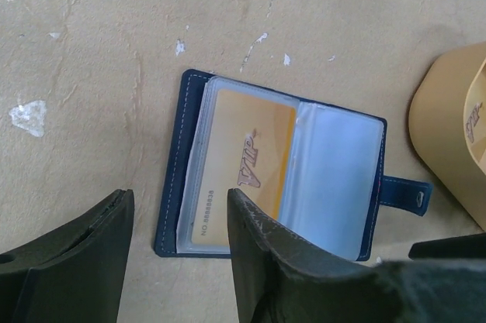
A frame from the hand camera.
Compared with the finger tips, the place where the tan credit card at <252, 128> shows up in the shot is higher.
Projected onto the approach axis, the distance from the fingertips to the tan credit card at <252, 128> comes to 5 cm.
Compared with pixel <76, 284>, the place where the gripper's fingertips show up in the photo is higher.
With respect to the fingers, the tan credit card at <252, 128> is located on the right.
